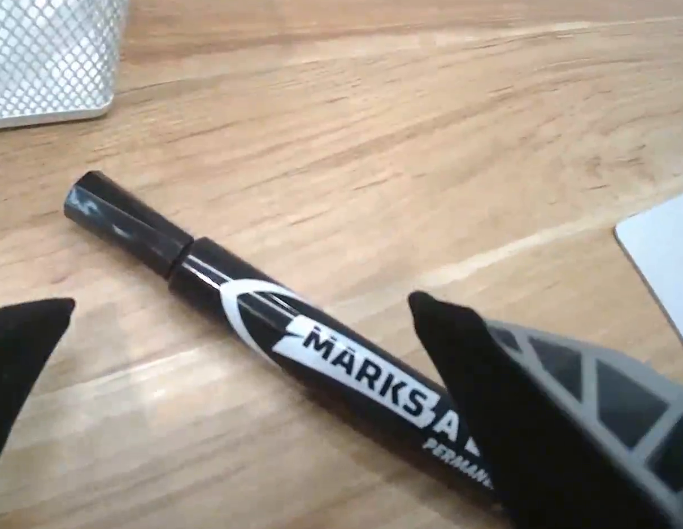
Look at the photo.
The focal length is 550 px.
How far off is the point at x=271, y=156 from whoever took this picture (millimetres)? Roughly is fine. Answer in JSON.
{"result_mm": 176}

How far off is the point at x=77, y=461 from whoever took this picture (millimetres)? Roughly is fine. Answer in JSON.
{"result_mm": 121}

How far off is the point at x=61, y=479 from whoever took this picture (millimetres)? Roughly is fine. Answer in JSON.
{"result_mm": 118}

